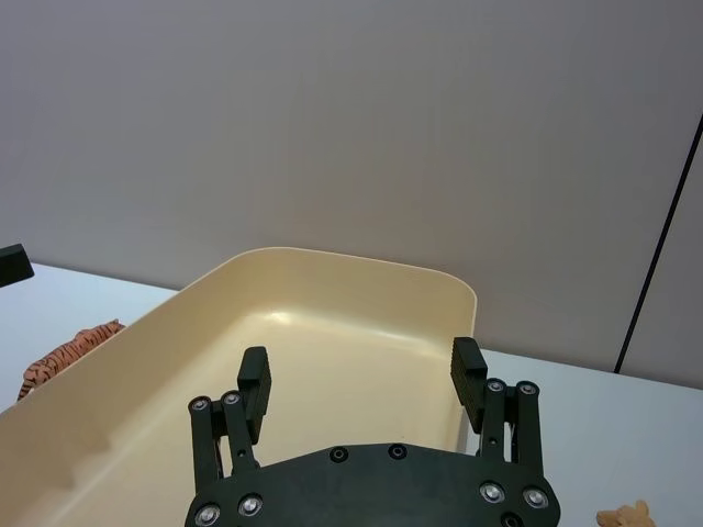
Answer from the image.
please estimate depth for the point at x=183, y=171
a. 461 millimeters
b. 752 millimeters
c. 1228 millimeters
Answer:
a
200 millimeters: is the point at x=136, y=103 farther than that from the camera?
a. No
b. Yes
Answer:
b
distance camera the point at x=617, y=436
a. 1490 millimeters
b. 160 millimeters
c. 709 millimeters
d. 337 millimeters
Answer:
d
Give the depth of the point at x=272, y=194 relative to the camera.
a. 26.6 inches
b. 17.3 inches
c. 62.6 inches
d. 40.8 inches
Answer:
b
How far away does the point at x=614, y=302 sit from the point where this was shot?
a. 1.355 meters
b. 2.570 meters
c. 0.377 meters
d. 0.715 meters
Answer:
c
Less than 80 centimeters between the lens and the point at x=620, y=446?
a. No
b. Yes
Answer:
b
